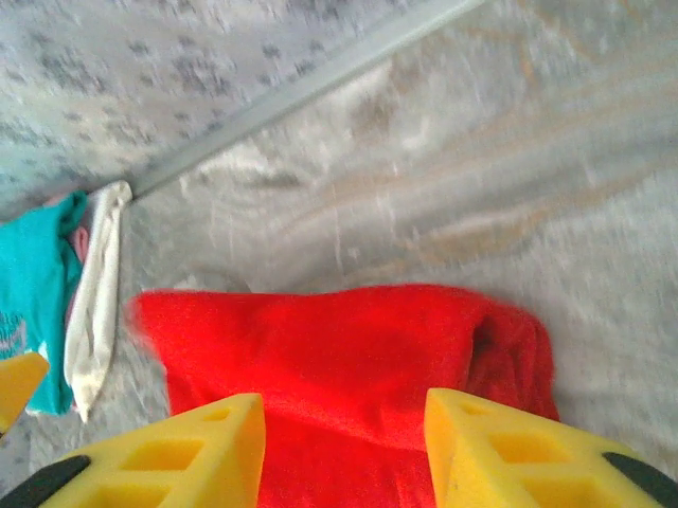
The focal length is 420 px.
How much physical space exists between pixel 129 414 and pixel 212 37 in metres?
0.344

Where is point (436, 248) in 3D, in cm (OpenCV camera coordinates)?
(4.9, -0.3, 21.0)

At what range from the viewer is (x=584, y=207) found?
170 mm

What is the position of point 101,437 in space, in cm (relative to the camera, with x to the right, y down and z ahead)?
(-25.1, 19.3, 43.0)

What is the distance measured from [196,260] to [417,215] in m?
0.208

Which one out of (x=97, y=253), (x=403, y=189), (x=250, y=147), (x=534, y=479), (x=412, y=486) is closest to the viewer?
(x=534, y=479)

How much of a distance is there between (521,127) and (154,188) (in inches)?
14.47

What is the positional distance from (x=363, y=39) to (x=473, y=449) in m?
0.255

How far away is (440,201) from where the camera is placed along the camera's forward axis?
0.693ft

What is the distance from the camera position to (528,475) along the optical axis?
0.058 metres

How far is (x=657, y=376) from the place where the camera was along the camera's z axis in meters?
0.150

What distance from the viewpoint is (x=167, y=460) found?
72mm

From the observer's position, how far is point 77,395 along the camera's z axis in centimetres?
41.7

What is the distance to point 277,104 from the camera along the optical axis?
307mm

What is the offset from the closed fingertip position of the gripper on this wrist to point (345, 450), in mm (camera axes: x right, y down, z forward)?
(2, 70, 128)

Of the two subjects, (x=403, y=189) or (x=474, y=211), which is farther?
(x=403, y=189)

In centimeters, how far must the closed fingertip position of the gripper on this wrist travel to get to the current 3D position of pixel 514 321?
10.3

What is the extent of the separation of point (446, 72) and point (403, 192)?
0.066 metres

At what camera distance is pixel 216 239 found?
33.1cm

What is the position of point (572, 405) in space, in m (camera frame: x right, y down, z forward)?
(0.094, 0.061, 0.166)

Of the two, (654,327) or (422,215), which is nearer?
(654,327)

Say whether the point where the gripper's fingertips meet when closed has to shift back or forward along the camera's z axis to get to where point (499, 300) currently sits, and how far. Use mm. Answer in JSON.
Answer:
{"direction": "forward", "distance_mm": 95}

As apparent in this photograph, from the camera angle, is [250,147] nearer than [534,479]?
No

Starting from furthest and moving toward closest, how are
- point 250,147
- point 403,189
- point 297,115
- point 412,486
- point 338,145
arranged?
point 250,147 → point 297,115 → point 338,145 → point 403,189 → point 412,486

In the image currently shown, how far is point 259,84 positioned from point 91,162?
0.222 metres

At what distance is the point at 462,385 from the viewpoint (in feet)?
0.535

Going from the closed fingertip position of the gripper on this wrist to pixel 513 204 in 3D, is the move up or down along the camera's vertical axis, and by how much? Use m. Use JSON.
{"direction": "up", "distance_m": 0.058}
